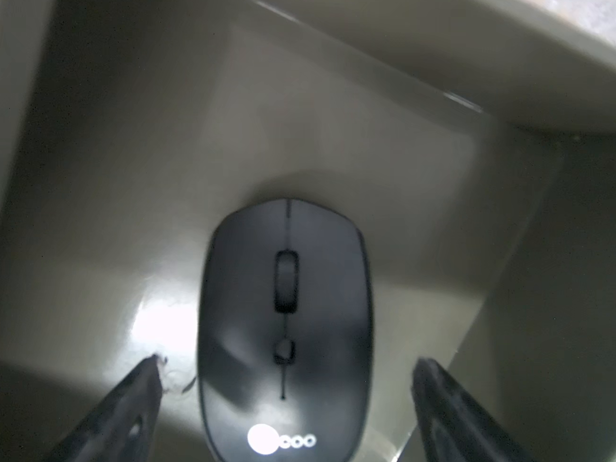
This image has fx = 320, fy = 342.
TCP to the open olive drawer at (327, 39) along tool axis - 57 millimeters
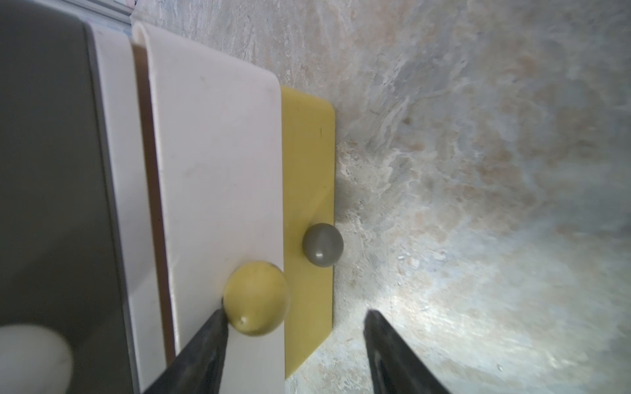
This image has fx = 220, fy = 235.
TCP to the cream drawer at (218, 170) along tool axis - 21 millimeters
